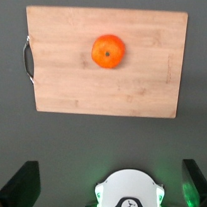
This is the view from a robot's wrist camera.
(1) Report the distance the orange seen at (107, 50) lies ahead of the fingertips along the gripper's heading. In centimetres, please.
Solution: about 31.0 cm
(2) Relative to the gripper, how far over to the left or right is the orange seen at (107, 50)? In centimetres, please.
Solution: left 2.7 cm
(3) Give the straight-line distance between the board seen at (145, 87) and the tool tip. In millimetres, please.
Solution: about 389 mm
